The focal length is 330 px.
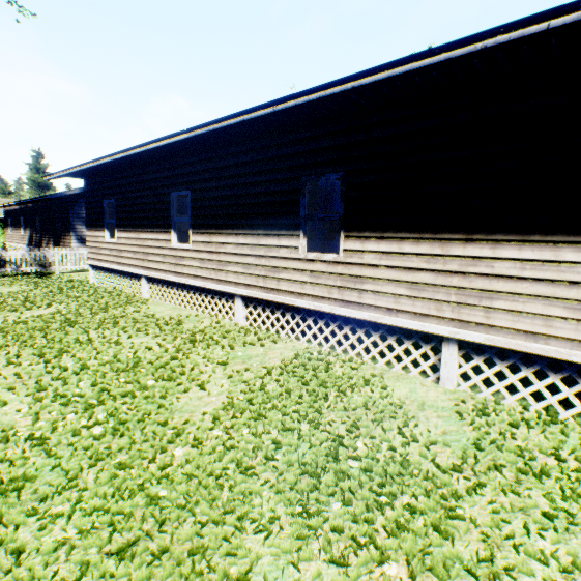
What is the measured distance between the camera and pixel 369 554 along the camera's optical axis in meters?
2.46

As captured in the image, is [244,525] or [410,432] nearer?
[244,525]

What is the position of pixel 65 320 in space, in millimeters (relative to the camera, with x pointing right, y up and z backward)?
(-5609, -723, -8610)

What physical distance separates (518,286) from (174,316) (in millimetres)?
7975

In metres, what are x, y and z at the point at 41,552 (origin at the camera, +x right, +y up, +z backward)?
(-1.79, -1.88, -2.56)

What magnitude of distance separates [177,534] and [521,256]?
4.81 m

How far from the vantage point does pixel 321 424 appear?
4148 millimetres

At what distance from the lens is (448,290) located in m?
4.90

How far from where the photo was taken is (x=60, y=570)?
2.46 meters

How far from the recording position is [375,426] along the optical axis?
4.04m

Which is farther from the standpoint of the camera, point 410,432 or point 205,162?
point 205,162

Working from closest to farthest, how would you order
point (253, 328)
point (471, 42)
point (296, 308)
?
1. point (471, 42)
2. point (296, 308)
3. point (253, 328)

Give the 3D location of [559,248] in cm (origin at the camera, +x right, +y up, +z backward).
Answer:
(335, 54, -395)

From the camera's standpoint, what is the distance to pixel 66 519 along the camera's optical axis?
9.20 ft

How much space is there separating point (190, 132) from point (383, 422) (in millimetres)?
6366

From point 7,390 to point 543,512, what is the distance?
21.6ft

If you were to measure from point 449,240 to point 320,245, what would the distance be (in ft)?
19.0

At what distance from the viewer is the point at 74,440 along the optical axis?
3.90m

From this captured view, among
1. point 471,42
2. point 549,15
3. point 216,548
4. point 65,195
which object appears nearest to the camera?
point 216,548

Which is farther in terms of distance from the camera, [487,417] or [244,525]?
[487,417]

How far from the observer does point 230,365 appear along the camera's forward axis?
5.98 metres

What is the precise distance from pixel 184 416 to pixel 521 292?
469cm

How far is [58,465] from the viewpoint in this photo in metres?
3.46
